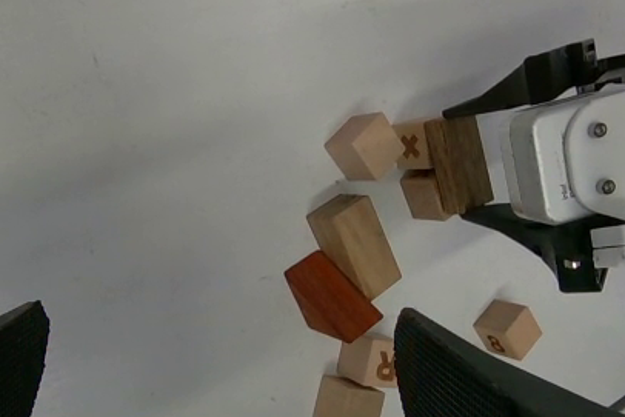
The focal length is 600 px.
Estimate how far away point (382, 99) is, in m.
0.394
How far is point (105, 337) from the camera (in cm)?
32.6
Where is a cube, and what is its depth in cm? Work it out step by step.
Location: (347, 408)
Edges: (316, 400), (379, 415)
Size in the image = sqrt((379 - 316)^2 + (415 - 400)^2) = 65 px
Real size ≈ 4.0 cm
Depth = focal length * real size / size in the image = 600 * 4.0 / 65 = 36.9 cm
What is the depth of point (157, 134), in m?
0.328
